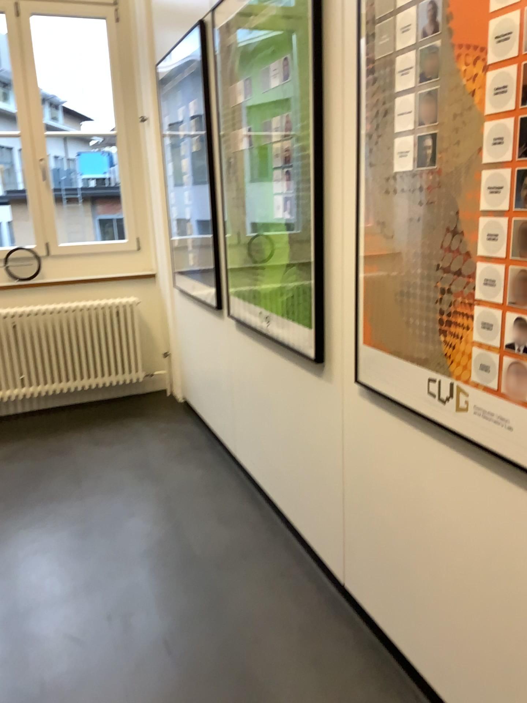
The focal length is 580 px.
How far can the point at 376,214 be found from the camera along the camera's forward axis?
4.88 ft

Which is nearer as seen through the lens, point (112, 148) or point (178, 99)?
point (178, 99)

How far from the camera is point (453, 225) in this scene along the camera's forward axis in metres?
1.26

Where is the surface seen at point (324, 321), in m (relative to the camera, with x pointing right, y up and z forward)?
(0.19, 0.07, 1.78)

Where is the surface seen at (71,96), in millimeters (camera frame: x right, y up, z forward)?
(-1264, 1638, 3863)

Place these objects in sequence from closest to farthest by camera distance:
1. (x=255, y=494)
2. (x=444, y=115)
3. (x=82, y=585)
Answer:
(x=444, y=115) < (x=82, y=585) < (x=255, y=494)

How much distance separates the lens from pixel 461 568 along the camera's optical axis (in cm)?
139

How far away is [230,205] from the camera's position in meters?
2.48

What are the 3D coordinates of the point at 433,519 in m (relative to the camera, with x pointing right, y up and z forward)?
(0.43, -0.44, 1.48)

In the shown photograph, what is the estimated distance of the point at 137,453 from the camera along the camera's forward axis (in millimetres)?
3312

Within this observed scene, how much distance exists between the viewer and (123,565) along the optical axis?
2285 mm

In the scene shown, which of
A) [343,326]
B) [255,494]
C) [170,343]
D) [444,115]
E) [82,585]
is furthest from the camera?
[170,343]

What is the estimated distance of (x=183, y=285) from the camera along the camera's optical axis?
127 inches

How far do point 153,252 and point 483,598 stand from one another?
10.9ft

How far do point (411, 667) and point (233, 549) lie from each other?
2.83 feet

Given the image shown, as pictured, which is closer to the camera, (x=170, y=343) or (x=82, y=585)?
(x=82, y=585)

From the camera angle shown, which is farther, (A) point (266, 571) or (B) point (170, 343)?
(B) point (170, 343)

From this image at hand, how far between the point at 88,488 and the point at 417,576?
6.10 ft

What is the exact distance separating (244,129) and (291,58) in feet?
1.38

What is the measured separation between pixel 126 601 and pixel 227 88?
2.00 metres

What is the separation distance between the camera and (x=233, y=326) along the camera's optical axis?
2.67 meters

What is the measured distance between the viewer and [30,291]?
3.95m

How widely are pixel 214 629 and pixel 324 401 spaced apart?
838 mm
